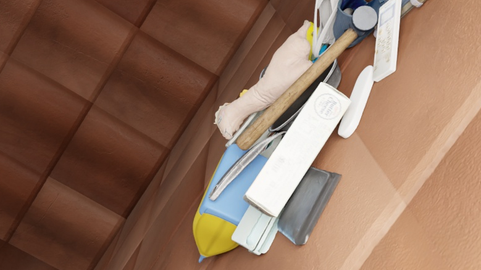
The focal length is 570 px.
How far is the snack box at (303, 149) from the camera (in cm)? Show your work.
Opposite edges: (338, 91), (258, 210)
Physical span across the view ≈ 22.0 cm
Span in the image = √((338 − 258)² + (210 − 91)²) = 143 px
Distance = focal length × physical span / span in the image = 570 × 22.0 / 143 = 87.7 cm
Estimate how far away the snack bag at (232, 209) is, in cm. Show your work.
Opposite edges: (239, 148), (200, 261)
Physical span across the view ≈ 23.0 cm
Span in the image = √((239 − 200)² + (261 − 148)²) = 120 px
Distance = focal length × physical span / span in the image = 570 × 23.0 / 120 = 109.2 cm
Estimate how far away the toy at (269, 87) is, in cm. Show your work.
Opposite edges: (309, 42), (220, 132)
Physical span across the view ≈ 25.8 cm
Span in the image = √((309 − 220)² + (132 − 42)²) = 127 px
Distance = focal length × physical span / span in the image = 570 × 25.8 / 127 = 115.8 cm
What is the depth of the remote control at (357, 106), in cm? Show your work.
Opposite edges: (371, 65), (343, 138)
Physical span across the view ≈ 12.2 cm
Span in the image = √((371 − 343)² + (138 − 65)²) = 78 px
Distance = focal length × physical span / span in the image = 570 × 12.2 / 78 = 89.2 cm
